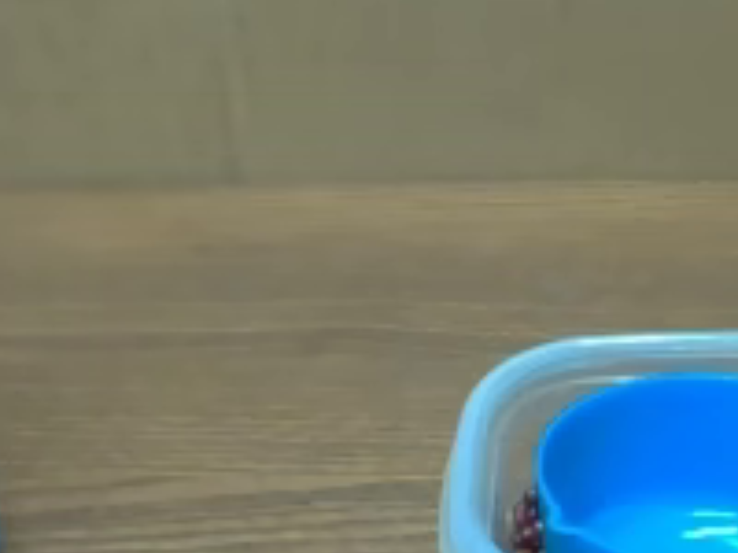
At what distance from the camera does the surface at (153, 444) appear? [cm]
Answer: 44.9 cm.
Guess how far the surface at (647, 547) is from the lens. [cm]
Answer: 32.1 cm.
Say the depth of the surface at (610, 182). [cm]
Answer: 62.1 cm.
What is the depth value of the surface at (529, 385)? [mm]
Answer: 333 mm.
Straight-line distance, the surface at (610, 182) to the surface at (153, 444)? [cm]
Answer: 29.0 cm.
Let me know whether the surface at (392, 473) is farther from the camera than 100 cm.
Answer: No.
